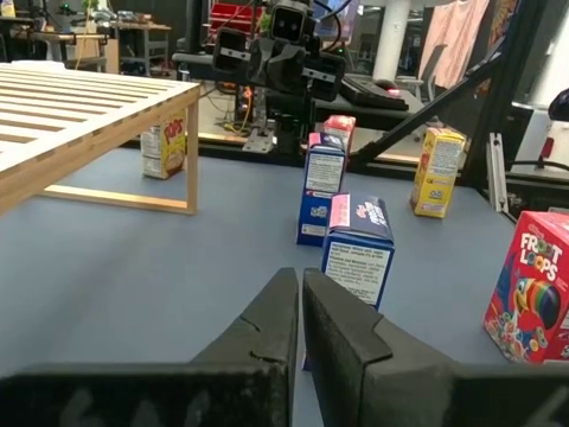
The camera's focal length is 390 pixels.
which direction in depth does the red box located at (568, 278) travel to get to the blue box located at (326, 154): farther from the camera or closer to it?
farther
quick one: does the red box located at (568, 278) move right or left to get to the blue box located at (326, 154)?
left
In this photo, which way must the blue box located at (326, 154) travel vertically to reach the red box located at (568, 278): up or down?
down
